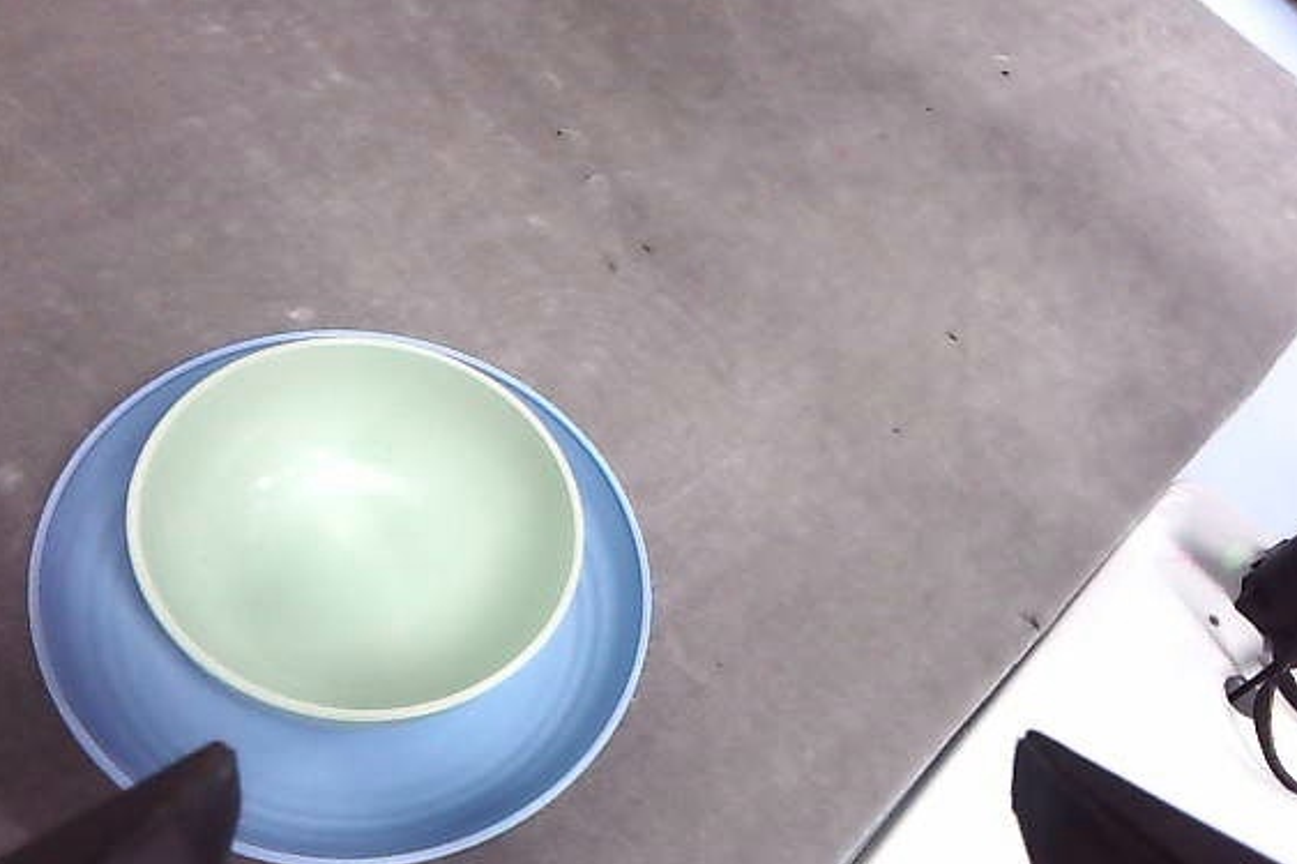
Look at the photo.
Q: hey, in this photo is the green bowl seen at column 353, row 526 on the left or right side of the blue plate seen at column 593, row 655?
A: Left.
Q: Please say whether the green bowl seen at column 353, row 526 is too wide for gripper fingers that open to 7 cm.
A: Yes.
